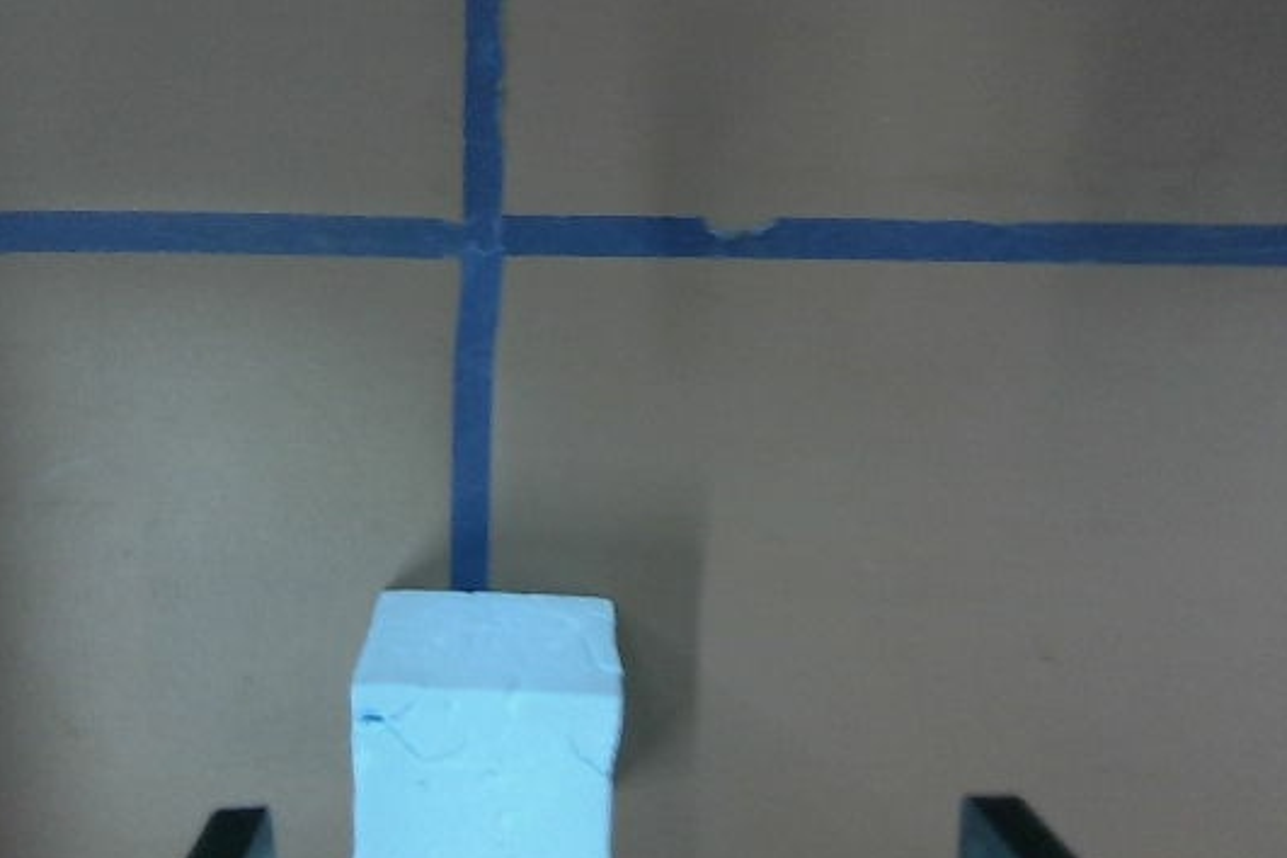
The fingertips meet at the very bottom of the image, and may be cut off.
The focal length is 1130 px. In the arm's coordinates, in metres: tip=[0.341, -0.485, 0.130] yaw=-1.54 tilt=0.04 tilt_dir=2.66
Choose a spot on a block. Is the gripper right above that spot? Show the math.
Block: pixel (485, 696)
Going straight down, the gripper lands at: (583, 569)
Gap right in the image ~ -0.022 m
Gap up in the image ~ -0.011 m
Image right, in the arm's axes = (cos(yaw), sin(yaw)) = (cos(-1.54), sin(-1.54)) = (0.031, -1.000)
Image up, in the arm's axes = (-sin(yaw), cos(yaw)) = (1.000, 0.031)
Move = gap right * image right + gap up * image up = -0.022 * (0.031, -1.000) + (-0.011) * (1.000, 0.031) = (-0.012, 0.022) m
New position = tip + move = (0.341, -0.485) + (-0.012, 0.022) = (0.329, -0.463) m
Distance to move = sqrt((-0.012)**2 + 0.022**2) = 0.025 m
Lined up (within 0.02 m)? 0.025 >= 0.02, so no
